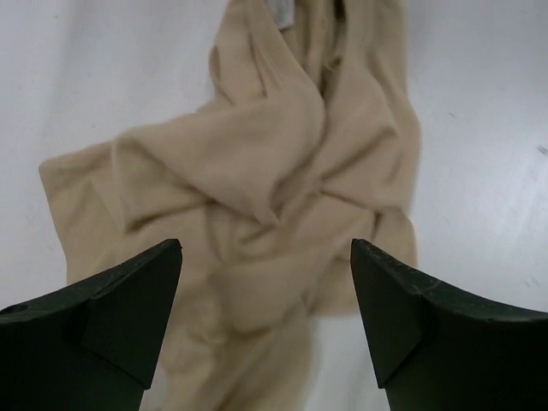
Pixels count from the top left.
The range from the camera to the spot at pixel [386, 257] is 0.116 m.
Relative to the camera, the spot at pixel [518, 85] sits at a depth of 0.219 m.
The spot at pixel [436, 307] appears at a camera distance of 0.073 m.
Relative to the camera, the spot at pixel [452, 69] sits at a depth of 0.229 m.
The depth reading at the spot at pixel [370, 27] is 0.227 m.
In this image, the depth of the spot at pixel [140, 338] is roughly 0.108 m.
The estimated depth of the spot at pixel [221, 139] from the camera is 0.164 m.
